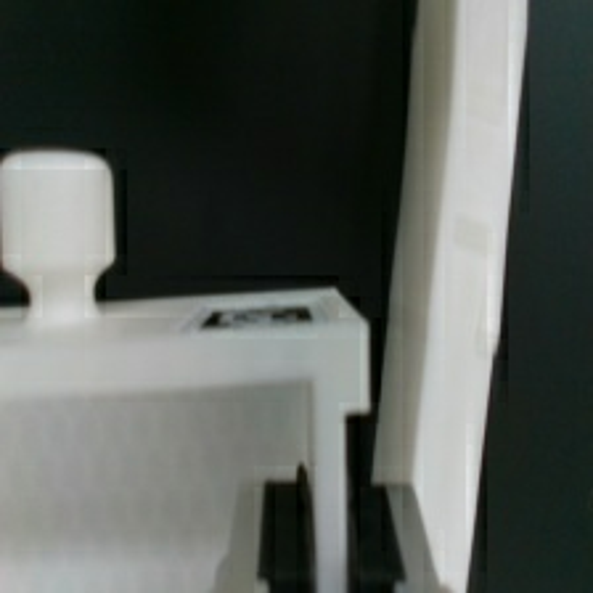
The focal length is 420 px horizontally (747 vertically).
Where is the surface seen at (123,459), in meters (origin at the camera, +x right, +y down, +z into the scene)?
(-0.037, 0.020, 0.087)

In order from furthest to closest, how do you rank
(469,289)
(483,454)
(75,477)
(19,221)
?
(483,454) → (469,289) → (75,477) → (19,221)

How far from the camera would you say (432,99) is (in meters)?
0.126

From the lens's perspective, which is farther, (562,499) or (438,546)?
(562,499)

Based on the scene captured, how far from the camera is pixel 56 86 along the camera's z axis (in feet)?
0.411

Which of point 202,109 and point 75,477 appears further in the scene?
point 202,109

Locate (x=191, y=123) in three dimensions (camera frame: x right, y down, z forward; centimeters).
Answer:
(-3.4, -3.0, 13.2)

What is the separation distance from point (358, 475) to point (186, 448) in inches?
2.94

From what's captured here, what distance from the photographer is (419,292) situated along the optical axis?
12.4cm

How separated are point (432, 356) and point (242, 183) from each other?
2.60 inches

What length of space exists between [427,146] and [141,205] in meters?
0.089

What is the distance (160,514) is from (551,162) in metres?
0.148

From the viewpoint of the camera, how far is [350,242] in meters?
0.142

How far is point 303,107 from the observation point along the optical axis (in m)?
0.138

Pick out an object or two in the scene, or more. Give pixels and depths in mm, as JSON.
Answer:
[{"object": "wall", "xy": [456, 266], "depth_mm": 117}]

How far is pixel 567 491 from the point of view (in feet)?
0.525

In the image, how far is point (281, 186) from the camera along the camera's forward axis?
0.452ft

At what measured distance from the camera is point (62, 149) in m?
0.126
